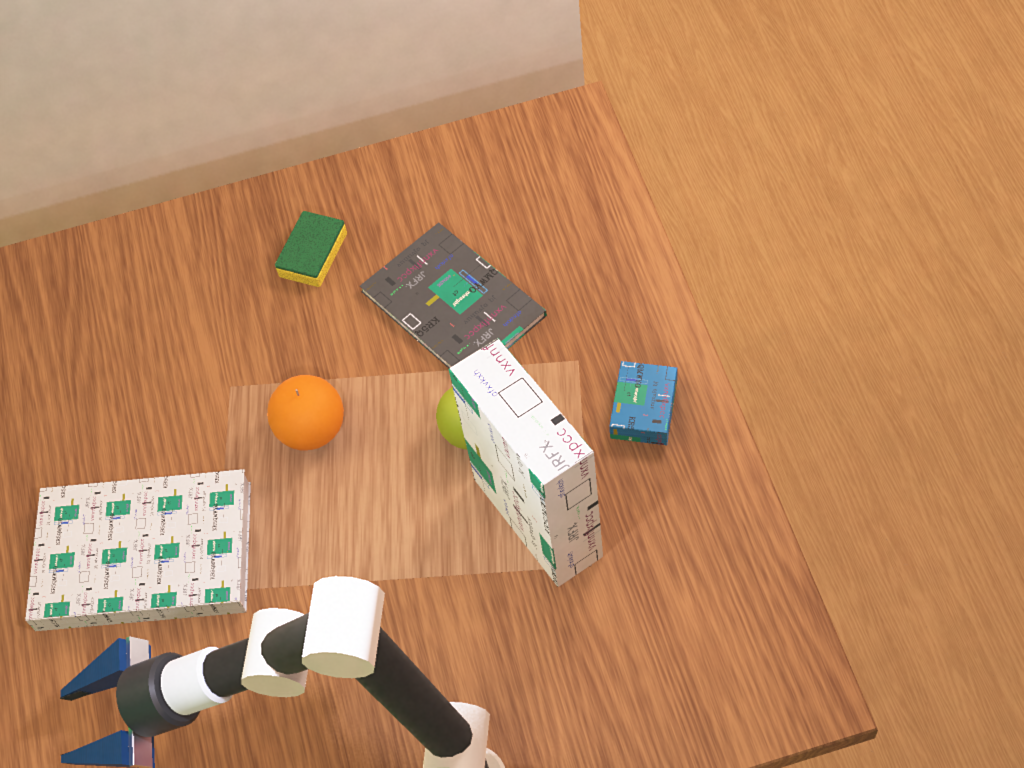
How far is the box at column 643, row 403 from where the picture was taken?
About 5.6 feet.
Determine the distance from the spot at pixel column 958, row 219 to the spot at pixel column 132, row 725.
About 6.4 feet.
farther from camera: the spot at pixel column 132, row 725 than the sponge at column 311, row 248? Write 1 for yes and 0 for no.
0
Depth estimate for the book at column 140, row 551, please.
About 5.4 feet.
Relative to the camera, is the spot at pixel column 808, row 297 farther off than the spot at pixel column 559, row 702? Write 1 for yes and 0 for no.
1
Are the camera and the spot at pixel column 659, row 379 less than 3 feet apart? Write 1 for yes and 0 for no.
0
